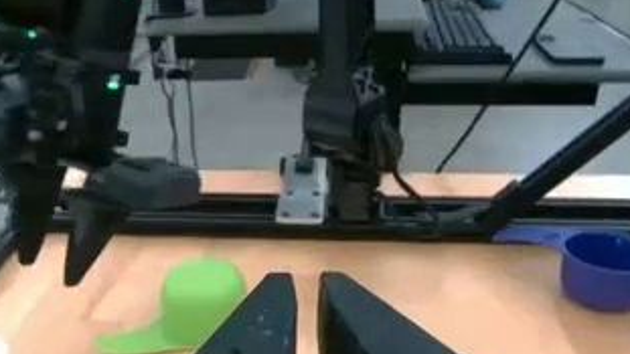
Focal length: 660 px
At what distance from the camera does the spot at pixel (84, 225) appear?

39.6 cm

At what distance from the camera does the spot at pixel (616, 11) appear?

524.4 cm

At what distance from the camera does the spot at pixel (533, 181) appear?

67.5 cm

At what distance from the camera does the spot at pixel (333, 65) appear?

63.2 cm

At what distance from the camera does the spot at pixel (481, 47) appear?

108.5 cm

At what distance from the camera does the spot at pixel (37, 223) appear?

43.1 cm

